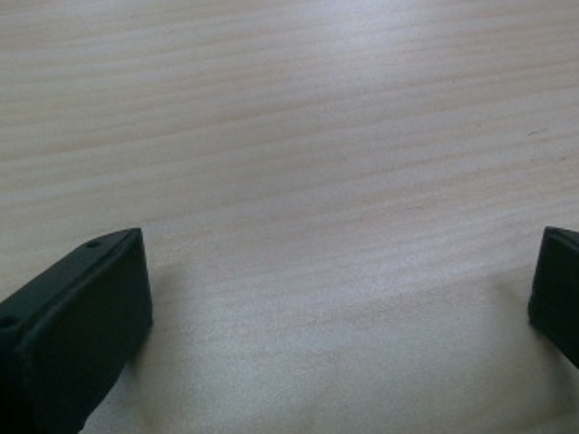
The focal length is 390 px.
<question>Taking depth into account, what's the distance between the surface at x=393, y=28 and the table @ x=324, y=136 (meters)? Leave out the unit.</question>
<answer>0.064</answer>
<question>Length of the straight line joining the surface at x=40, y=174 and the surface at x=161, y=22 (meters)? Leave out the unit.</question>
<answer>0.079</answer>
<question>More than 0.06m between the camera and the surface at x=40, y=174? Answer yes or no.</question>
<answer>yes</answer>
